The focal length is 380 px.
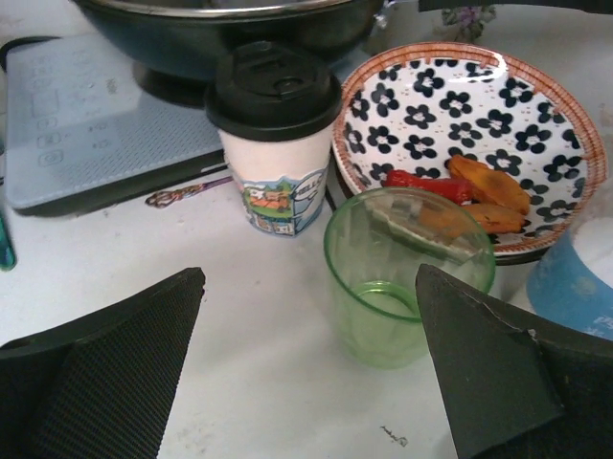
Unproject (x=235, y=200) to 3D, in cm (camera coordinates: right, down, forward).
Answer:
(-6.5, -2.8, 33.1)

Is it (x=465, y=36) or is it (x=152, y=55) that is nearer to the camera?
(x=152, y=55)

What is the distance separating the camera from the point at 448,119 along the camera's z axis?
331 mm

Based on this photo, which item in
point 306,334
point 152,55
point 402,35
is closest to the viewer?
point 306,334

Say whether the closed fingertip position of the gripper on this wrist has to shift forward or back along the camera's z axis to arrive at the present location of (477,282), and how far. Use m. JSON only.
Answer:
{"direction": "forward", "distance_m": 0.036}

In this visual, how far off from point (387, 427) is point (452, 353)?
126 millimetres

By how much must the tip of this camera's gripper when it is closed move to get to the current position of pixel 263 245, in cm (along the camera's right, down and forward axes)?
(-3.0, -0.7, 15.0)

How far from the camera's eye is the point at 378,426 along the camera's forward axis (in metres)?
0.21

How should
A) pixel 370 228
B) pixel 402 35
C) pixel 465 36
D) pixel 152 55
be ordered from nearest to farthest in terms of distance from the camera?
pixel 370 228 < pixel 152 55 < pixel 465 36 < pixel 402 35

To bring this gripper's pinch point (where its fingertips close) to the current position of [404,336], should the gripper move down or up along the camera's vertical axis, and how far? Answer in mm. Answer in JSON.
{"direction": "down", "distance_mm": 31}

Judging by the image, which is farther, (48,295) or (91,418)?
(48,295)

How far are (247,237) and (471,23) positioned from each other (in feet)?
1.09

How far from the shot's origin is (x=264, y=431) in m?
0.21

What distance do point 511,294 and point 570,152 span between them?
136 mm

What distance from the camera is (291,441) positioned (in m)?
0.21

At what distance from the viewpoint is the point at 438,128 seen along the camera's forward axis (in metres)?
0.33

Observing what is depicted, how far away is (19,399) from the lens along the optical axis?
0.192 feet

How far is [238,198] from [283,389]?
170mm

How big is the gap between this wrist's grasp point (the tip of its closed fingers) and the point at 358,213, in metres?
0.08

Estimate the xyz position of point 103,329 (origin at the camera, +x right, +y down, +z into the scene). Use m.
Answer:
(-0.047, 0.022, 0.085)

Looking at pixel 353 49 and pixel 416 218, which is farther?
pixel 353 49

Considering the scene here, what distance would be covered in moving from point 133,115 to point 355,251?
0.776ft

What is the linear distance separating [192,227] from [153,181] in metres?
0.05

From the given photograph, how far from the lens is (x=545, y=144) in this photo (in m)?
0.32

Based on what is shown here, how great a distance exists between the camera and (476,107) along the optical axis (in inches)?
13.30

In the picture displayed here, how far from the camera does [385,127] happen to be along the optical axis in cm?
32.0

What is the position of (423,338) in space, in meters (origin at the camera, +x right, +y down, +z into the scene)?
(0.056, 0.052, 0.182)
